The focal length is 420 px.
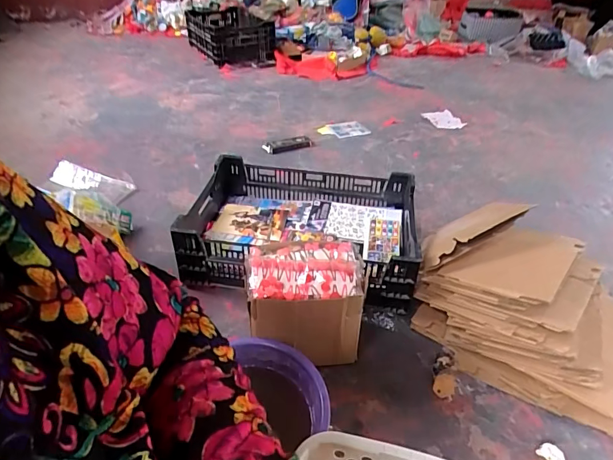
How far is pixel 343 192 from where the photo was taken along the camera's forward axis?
1.318m

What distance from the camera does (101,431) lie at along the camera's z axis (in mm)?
211

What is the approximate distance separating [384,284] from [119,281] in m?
0.814

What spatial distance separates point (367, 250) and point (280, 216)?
292 mm

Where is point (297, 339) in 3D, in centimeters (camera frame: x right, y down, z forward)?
(-1.9, 23.6, 90.1)

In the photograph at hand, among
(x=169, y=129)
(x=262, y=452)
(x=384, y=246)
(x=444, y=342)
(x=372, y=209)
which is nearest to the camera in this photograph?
(x=262, y=452)

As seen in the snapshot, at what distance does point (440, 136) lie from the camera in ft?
6.315

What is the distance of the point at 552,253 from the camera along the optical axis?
3.006ft

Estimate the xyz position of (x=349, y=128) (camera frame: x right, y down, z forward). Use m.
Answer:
(0.201, -0.476, 1.954)

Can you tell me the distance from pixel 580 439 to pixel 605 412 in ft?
0.233

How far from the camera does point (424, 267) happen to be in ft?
3.251

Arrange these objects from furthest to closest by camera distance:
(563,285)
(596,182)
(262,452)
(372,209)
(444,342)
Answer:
(596,182) → (372,209) → (444,342) → (563,285) → (262,452)

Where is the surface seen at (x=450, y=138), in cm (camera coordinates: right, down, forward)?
(65.3, -41.2, 189.4)

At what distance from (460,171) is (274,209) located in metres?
0.807

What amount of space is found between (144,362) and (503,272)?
831 millimetres

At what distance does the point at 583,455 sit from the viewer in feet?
2.629

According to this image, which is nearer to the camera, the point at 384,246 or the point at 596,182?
the point at 384,246

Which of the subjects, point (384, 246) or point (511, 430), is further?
point (384, 246)

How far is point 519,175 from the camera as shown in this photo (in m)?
1.637

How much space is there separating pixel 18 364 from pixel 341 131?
183.7cm

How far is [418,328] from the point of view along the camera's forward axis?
3.347 ft

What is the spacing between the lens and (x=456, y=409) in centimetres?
85.6
